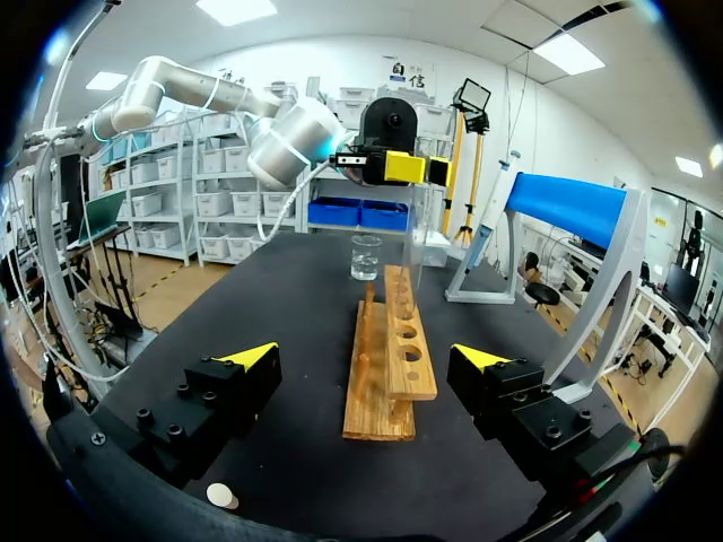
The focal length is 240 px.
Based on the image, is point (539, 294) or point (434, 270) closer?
point (434, 270)

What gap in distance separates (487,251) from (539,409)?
2.81 meters

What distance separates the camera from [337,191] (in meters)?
2.38

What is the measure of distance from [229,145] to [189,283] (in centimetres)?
154.6

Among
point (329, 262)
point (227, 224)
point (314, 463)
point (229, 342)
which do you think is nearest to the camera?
point (314, 463)

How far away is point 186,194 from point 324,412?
10.109ft

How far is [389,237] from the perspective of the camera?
7.516 feet

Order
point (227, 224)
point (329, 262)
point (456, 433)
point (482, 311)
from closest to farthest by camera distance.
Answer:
1. point (456, 433)
2. point (482, 311)
3. point (329, 262)
4. point (227, 224)

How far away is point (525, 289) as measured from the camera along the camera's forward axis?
1534 millimetres

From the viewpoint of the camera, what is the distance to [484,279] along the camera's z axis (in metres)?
0.56

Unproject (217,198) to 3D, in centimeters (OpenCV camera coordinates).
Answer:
(-139.0, -62.5, 185.0)

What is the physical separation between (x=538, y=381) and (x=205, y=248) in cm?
260.1

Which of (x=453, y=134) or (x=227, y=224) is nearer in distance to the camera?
(x=453, y=134)

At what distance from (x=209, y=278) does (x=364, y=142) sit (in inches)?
88.34

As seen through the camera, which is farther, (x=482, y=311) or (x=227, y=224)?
(x=227, y=224)

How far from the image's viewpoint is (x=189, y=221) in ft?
7.11

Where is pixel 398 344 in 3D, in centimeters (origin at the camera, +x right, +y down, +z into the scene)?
(2.8, 7.0, 20.0)

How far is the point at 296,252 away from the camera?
63.8cm

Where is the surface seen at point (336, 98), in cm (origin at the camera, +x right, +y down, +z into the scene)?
(-30.7, -168.2, 197.3)

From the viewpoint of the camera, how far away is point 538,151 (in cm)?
205.0

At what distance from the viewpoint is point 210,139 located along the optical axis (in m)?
1.98

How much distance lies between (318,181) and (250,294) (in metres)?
2.11

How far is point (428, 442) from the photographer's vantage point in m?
0.18
